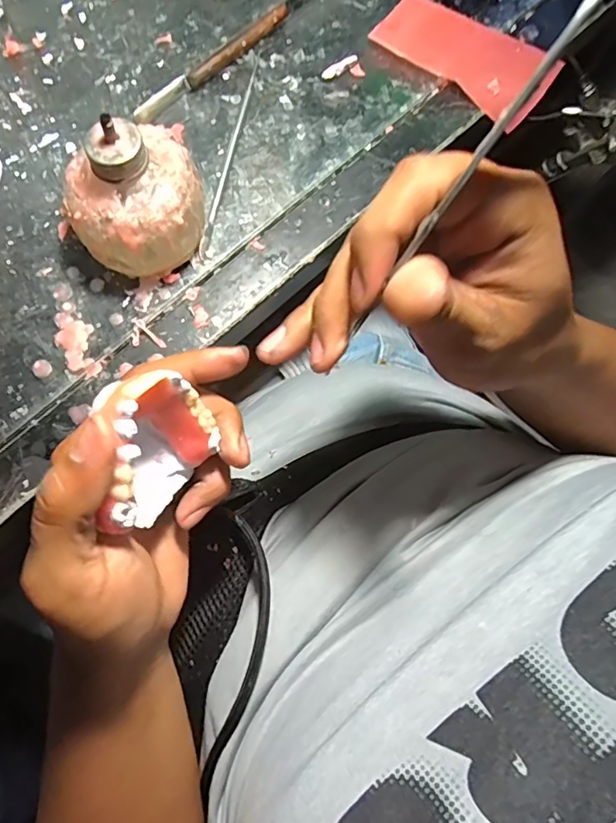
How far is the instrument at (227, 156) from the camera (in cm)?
33.4
